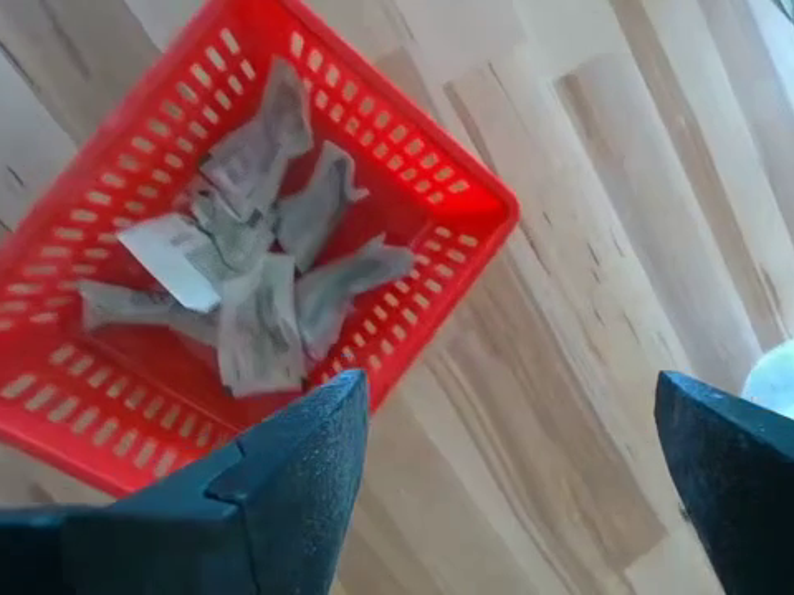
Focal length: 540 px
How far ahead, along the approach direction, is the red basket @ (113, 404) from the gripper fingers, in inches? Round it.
roughly 3 in

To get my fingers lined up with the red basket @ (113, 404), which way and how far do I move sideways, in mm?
136 mm left

